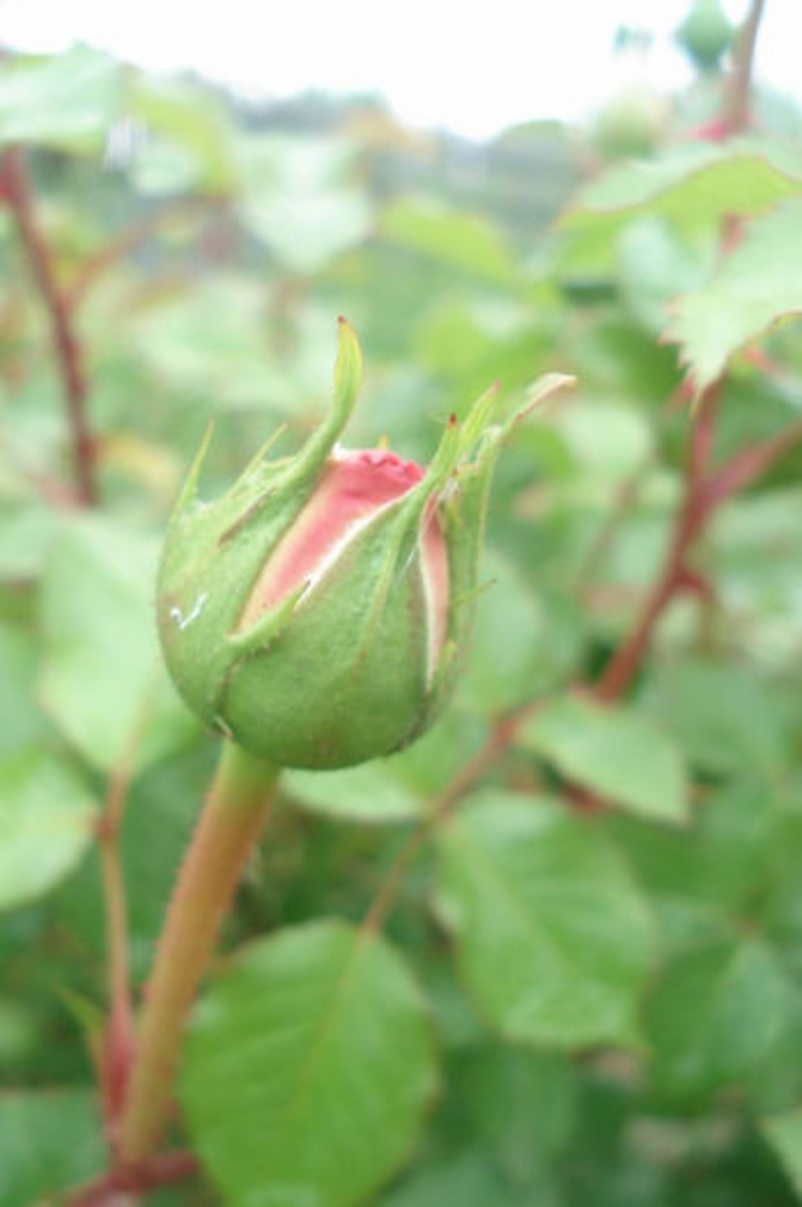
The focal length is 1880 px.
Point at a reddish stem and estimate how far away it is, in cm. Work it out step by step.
Location: (134, 1180)
Edges: (67, 1203), (196, 1159)
Size in the image = sqrt((196 - 67)**2 + (1203 - 1159)**2) = 136 px
Actual size ~ 1.1 cm
Depth = focal length * actual size / size in the image = 1880 * 1.1 / 136 = 15.2 cm
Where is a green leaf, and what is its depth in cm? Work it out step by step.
Location: (309, 1070)
Edges: (265, 1205), (352, 929)
Size in the image = sqrt((352 - 265)**2 + (1205 - 929)**2) = 289 px
Actual size ~ 2.5 cm
Depth = focal length * actual size / size in the image = 1880 * 2.5 / 289 = 16.3 cm
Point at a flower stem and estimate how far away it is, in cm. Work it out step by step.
Location: (194, 941)
Edges: (125, 1162), (244, 752)
Size in the image = sqrt((244 - 125)**2 + (1162 - 752)**2) = 427 px
Actual size ~ 3.2 cm
Depth = focal length * actual size / size in the image = 1880 * 3.2 / 427 = 14.1 cm
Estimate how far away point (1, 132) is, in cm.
16.9
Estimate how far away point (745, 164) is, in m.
0.14
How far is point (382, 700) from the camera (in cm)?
12.3
